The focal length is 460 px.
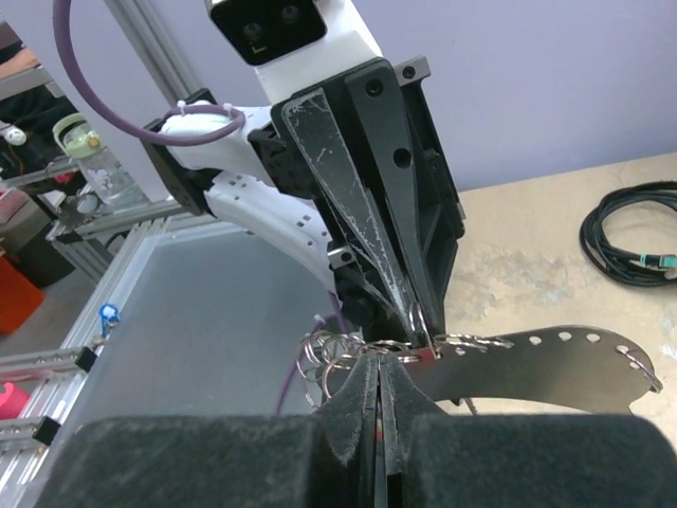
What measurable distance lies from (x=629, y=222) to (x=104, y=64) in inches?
30.44

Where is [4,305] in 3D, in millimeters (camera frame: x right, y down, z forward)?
(-1515, 236, 2242)

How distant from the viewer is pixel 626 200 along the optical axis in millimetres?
575

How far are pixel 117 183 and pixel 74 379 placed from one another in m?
0.556

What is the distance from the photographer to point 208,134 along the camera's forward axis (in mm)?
428

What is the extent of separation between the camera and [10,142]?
4.521ft

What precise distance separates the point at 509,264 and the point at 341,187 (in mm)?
442

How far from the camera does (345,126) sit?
0.689 ft

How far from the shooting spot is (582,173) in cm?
65.6

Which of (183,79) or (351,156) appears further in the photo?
(183,79)

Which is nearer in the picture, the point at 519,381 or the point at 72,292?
the point at 519,381

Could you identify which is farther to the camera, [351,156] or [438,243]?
[438,243]

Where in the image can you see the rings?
(335, 348)

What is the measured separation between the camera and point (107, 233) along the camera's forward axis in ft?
3.689

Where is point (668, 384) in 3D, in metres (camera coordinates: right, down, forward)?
(0.323, 0.128, 0.414)

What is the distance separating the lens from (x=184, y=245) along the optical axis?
86.3 cm

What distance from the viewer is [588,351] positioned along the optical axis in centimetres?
14.3
